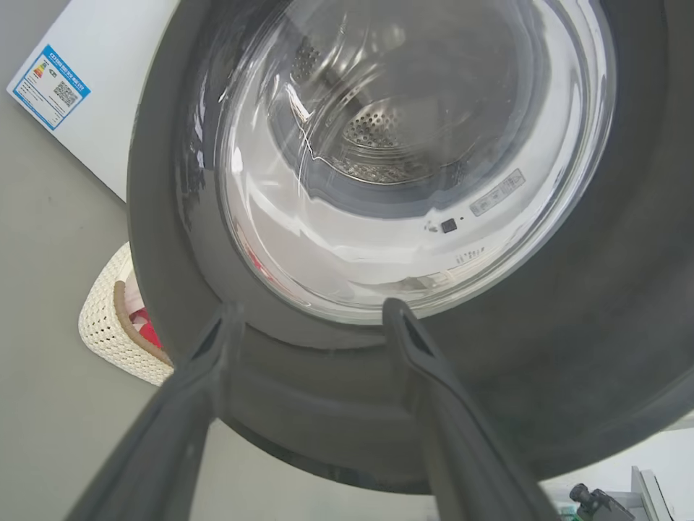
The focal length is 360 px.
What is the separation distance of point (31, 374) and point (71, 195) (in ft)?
0.871

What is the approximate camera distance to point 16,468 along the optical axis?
0.349 meters

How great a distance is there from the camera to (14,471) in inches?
13.62

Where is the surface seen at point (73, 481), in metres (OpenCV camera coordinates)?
(-0.332, 0.271, 0.395)

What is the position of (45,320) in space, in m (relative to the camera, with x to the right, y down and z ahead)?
(-0.401, 0.082, 0.429)

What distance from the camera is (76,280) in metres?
0.482

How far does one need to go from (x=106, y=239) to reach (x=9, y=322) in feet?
0.628

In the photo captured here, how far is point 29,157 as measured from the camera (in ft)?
1.539

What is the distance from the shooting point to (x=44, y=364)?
0.411 meters

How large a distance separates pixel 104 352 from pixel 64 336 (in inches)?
2.51

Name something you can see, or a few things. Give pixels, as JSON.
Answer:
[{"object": "door", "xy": [645, 289]}]

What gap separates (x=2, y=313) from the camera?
387 millimetres

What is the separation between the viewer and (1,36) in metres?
0.491

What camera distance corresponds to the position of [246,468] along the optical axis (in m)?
0.638

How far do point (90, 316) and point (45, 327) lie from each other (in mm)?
55
